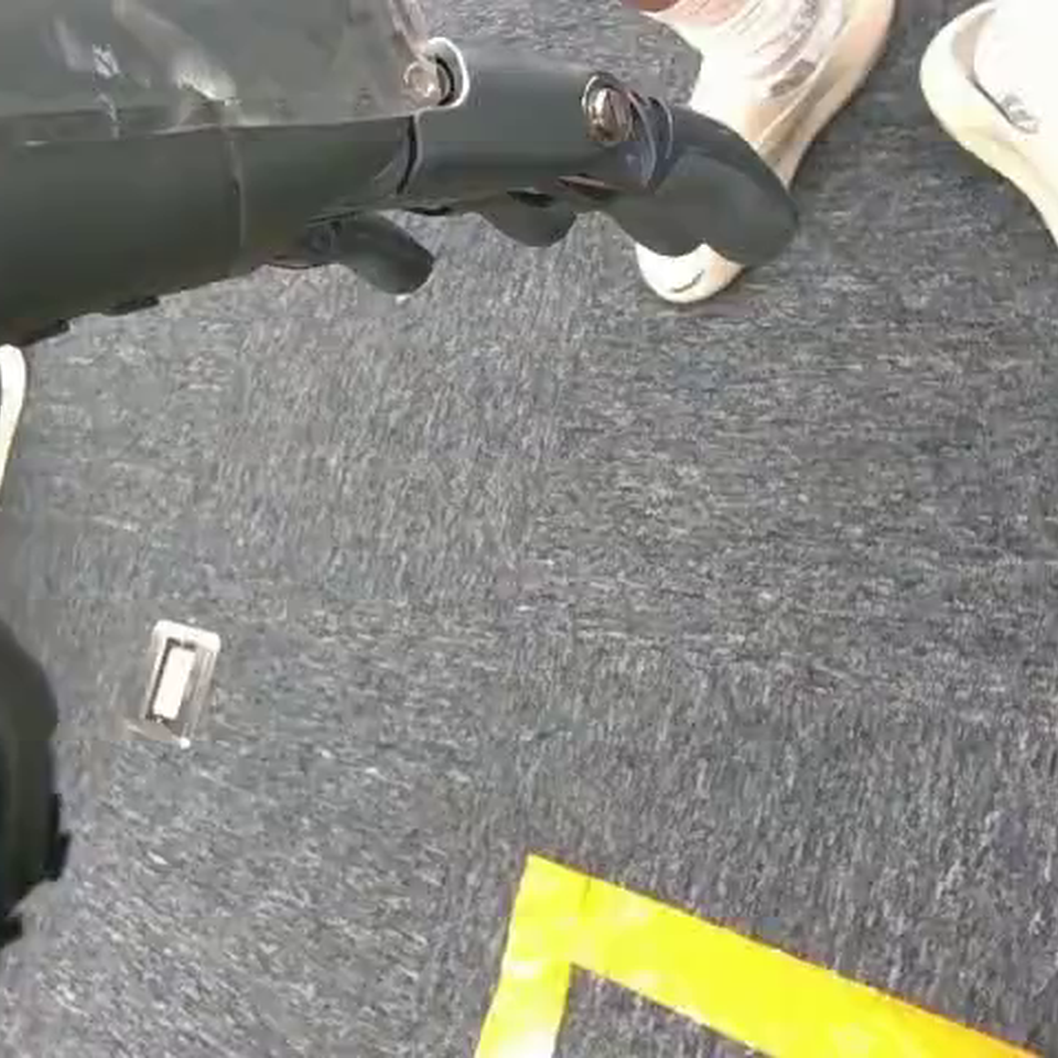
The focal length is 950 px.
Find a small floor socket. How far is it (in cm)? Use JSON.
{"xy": [184, 649], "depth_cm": 100.3}
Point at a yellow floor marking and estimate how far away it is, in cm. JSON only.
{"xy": [754, 992], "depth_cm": 59.9}
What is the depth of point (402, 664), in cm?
82.9
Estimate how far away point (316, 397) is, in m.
0.990
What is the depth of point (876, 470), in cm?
64.6
